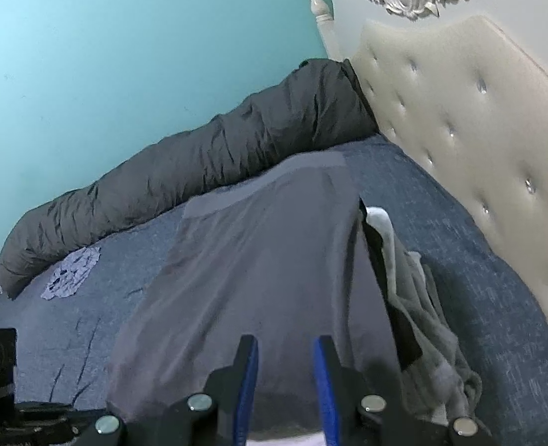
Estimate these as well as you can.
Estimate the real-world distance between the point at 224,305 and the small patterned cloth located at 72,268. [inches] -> ~42.2 inches.
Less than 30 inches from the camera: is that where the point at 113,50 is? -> No.
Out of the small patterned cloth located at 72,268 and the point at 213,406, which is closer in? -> The point at 213,406.
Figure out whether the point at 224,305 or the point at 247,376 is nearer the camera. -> The point at 247,376.
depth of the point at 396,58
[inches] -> ~20.3 inches.
